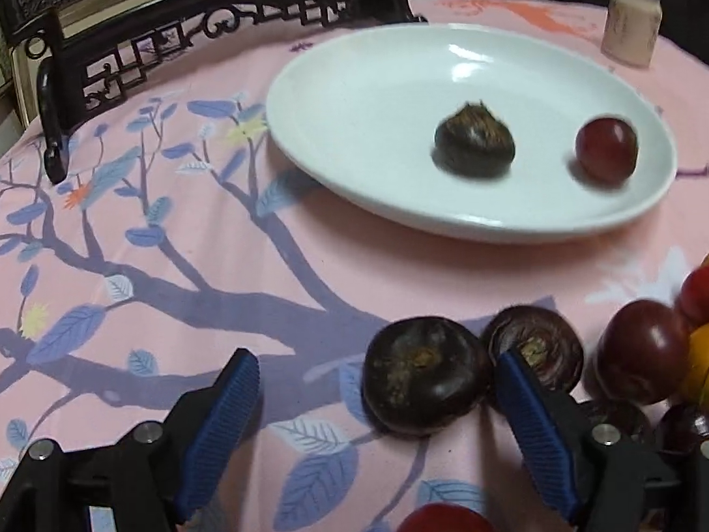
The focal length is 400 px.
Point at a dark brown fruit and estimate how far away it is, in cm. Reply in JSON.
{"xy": [427, 368], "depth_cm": 11.8}
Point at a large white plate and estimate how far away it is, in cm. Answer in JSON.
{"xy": [359, 106], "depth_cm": 26.0}
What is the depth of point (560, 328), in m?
0.130
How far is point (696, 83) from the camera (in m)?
0.333
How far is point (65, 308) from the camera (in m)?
0.165
